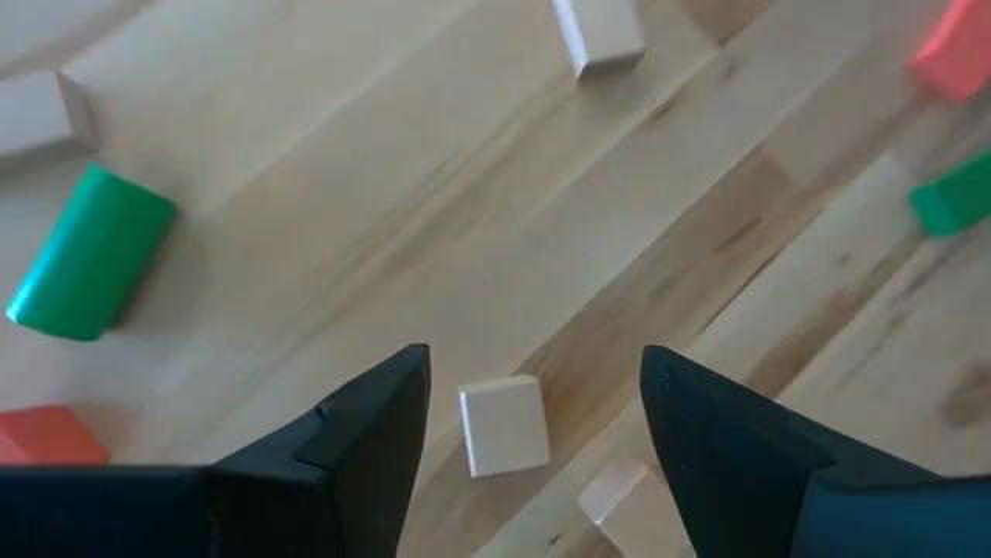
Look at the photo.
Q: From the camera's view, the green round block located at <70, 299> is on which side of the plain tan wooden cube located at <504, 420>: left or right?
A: Left
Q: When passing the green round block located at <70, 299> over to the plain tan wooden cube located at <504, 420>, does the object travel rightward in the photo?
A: Yes
